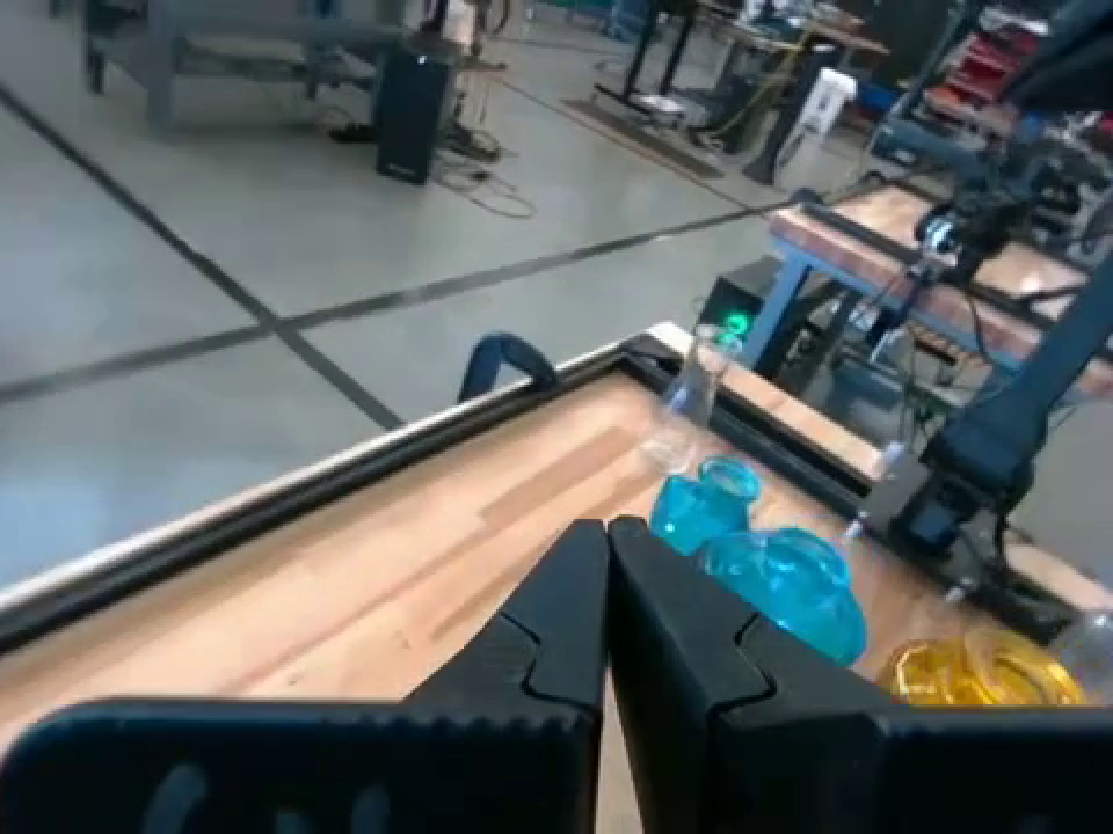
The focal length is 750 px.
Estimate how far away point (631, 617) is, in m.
0.084
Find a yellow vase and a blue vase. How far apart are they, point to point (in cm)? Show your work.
Yellow vase: pixel (984, 670), depth ≈ 27.2 cm
Blue vase: pixel (782, 566), depth ≈ 29.0 cm
Difference in the image plane ≈ 7.7 cm
Depth difference = 29.0 - 27.2 = 1.8 cm
Distance = sqrt(difference in the image plane^2 + depth difference^2) = sqrt(7.7^2 + 1.8^2) = 7.9 cm
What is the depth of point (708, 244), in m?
4.324
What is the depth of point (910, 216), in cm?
221.7
